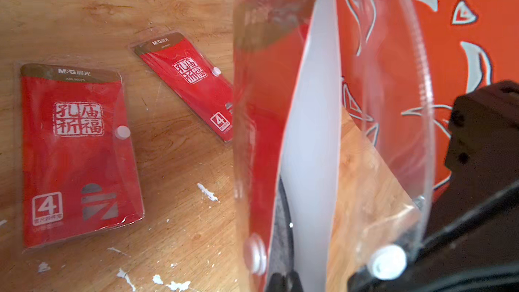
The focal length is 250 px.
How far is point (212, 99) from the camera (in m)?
0.34
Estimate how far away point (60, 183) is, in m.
0.20
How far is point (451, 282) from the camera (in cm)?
7.7
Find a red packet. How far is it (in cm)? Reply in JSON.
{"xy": [80, 173], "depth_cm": 21.4}
